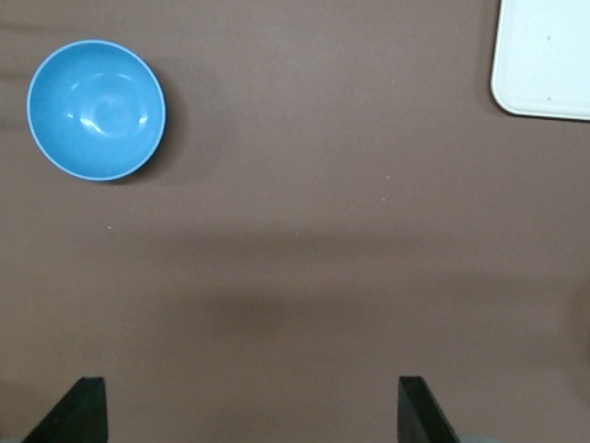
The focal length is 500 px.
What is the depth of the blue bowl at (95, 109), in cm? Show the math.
True size ≈ 13.8 cm
Edge pixels: (64, 46), (128, 174)
Size in pixels = √((128 − 64)² + (174 − 46)²) = 143 px
Depth = focal length × true size ÷ size in pixels = 500 × 13.8 ÷ 143 = 48.3 cm
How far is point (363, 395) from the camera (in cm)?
57.0
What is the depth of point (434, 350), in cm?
56.3
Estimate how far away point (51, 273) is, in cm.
55.6
